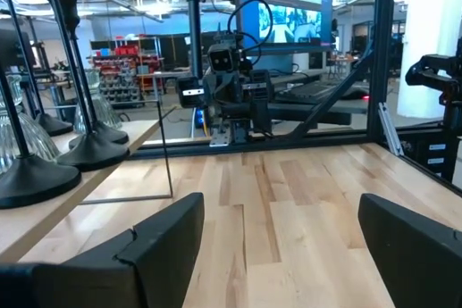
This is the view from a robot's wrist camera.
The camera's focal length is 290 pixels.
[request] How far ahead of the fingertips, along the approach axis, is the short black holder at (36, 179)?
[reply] 22.9 centimetres from the fingertips.
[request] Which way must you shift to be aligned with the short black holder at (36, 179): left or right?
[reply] That's left.
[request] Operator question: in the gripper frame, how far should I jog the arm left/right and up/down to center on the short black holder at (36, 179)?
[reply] It's 28.7 centimetres to the left and 9.8 centimetres down in the gripper's frame.
